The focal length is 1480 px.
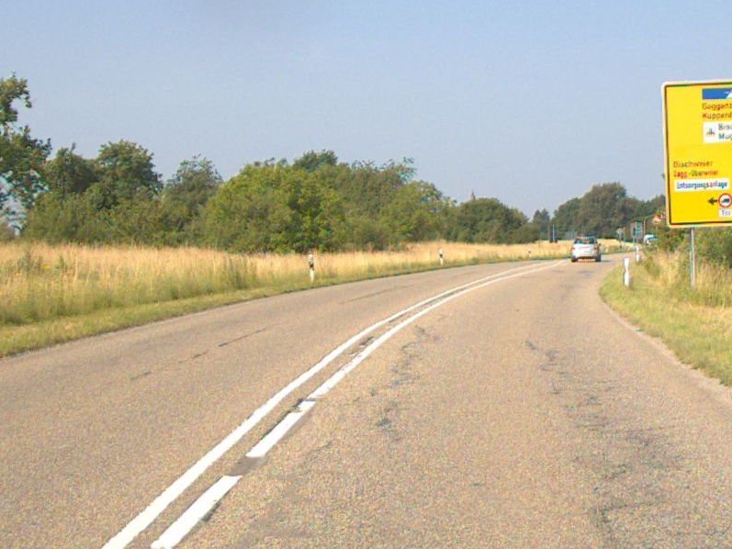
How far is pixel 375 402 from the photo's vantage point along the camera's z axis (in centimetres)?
1367

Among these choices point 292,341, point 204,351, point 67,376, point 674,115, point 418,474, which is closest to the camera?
point 418,474

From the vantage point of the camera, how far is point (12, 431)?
38.9 feet

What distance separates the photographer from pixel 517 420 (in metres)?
12.2

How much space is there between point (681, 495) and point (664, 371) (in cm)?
768

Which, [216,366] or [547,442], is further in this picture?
[216,366]

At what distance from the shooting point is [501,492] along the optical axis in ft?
28.9

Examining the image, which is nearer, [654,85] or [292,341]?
[292,341]

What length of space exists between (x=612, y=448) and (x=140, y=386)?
6.19 metres

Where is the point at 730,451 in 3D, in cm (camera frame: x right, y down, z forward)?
(256, 119, 1028)

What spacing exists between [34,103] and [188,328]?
157 ft

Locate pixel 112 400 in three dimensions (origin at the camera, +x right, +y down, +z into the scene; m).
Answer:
(-2.32, 1.11, 13.94)

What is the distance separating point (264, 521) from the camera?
8.07 m

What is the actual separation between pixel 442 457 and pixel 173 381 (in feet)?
20.0

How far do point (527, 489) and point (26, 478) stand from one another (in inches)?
126

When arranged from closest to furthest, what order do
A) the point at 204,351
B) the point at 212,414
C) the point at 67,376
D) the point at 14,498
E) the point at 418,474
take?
the point at 14,498, the point at 418,474, the point at 212,414, the point at 67,376, the point at 204,351

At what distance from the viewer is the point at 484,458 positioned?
10176 millimetres

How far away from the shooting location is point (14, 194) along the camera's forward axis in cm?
7010

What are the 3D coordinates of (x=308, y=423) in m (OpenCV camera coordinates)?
(-0.46, 1.14, 12.07)

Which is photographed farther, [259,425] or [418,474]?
[259,425]

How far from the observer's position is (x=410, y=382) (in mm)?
15524

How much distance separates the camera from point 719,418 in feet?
39.6

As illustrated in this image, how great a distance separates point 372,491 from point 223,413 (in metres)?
4.03
